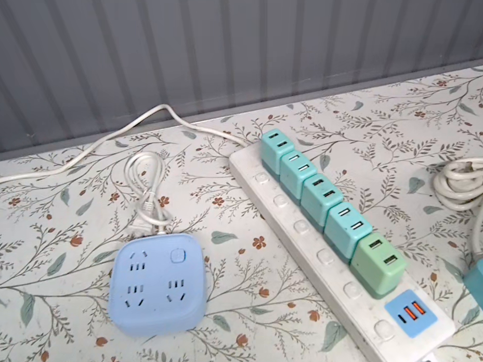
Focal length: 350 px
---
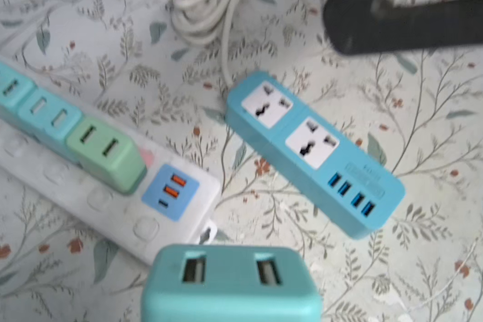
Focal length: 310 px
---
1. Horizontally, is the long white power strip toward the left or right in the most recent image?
left
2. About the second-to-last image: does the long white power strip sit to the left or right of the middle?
right
